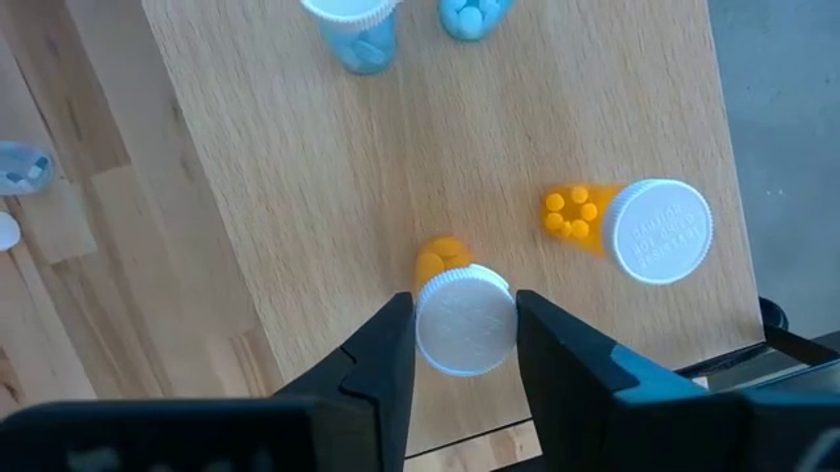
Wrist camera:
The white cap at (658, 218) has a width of 0.03 m.
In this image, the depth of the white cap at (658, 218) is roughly 0.10 m.
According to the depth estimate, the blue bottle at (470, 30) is 0.14 m from the camera.
